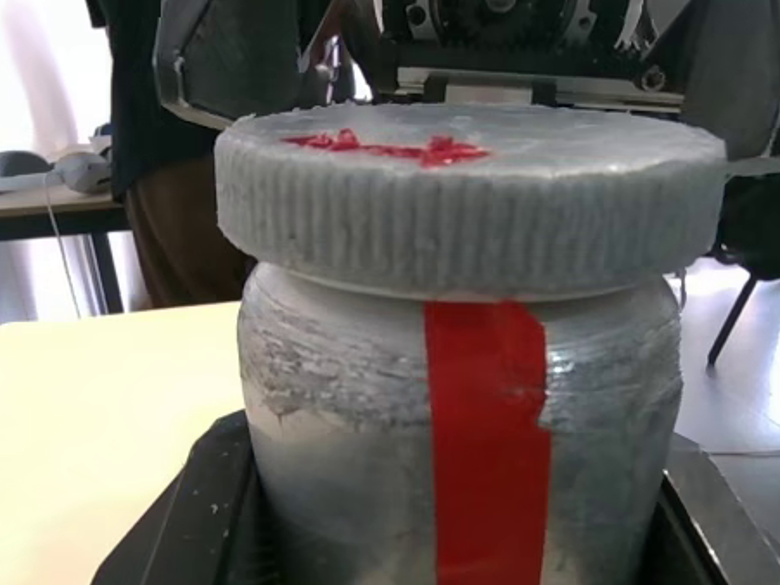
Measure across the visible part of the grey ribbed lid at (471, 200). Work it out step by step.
Real size ≈ 4.7 cm
Endpoints: (218, 200), (720, 200)
Size in the image = 720 - 218 = 502 px
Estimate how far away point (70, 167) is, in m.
1.178
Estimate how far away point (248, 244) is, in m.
0.063
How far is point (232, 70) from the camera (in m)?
0.098
